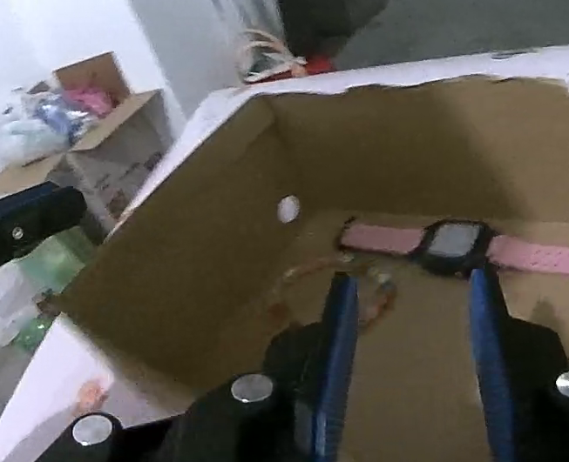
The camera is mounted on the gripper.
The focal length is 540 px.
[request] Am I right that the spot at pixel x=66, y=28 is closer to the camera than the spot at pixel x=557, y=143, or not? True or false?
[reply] False.
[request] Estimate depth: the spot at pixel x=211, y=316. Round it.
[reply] About 15 inches.
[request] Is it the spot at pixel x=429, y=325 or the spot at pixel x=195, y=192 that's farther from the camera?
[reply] The spot at pixel x=195, y=192.
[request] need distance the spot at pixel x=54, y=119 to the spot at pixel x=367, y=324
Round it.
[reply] About 51 inches.
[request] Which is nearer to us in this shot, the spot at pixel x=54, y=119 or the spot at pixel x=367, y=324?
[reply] The spot at pixel x=367, y=324.
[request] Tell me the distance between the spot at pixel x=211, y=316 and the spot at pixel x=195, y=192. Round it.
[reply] About 3 inches.
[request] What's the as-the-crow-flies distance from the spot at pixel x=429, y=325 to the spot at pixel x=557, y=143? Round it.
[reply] About 5 inches.
